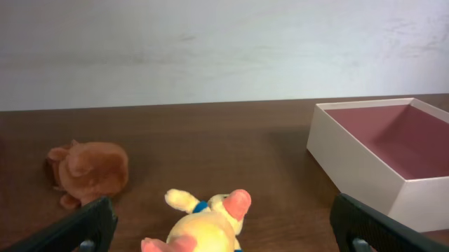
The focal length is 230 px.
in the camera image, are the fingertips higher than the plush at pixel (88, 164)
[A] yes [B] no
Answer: B
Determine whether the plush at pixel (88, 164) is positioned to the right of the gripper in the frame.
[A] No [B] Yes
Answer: A
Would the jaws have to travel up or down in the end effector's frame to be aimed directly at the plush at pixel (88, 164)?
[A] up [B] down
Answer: B
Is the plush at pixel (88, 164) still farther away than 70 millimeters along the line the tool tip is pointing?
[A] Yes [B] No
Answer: A
